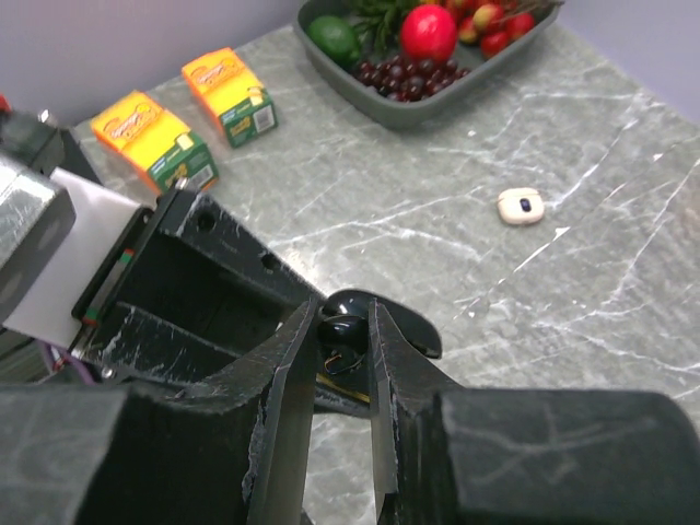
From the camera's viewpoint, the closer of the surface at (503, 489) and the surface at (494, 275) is the surface at (503, 489).
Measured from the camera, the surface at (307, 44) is 56.9cm away.
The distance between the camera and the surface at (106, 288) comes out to 15.7cm.
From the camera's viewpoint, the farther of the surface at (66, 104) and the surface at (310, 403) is the surface at (66, 104).
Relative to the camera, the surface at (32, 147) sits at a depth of 12.1cm.
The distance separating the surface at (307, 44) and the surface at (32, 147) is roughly 51.6cm.
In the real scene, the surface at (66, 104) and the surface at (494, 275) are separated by 61.1cm, point to point.
